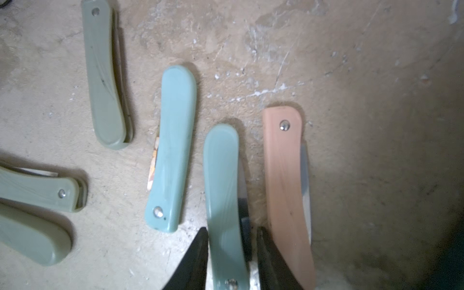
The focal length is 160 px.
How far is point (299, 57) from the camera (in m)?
0.101
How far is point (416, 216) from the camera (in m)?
0.090
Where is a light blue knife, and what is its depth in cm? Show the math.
Position in the image: (177, 82)
Endpoints: (158, 147), (189, 151)
Apparent size = sqrt((189 - 158)^2 + (151 - 147)^2) = 31 px
Actual size ≈ 2.0 cm
Distance from the camera = focal length * actual size / apparent size = 160 * 2.0 / 31 = 10.3 cm
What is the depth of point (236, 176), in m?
0.095
